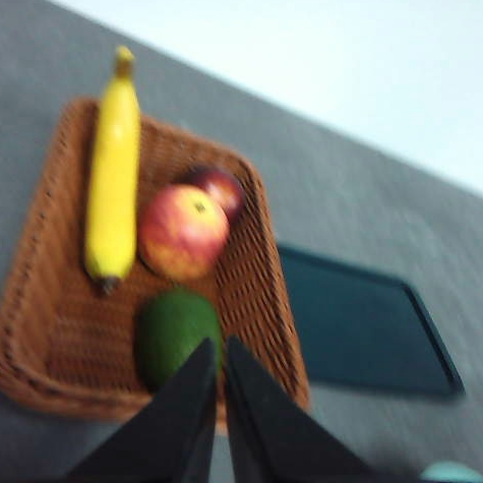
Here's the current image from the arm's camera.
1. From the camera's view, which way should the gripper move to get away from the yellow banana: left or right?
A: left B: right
B: right
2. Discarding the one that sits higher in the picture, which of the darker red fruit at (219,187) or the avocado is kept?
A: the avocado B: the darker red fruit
A: the avocado
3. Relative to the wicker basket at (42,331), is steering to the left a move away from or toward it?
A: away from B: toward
B: toward
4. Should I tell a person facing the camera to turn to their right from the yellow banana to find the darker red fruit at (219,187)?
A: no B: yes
A: no
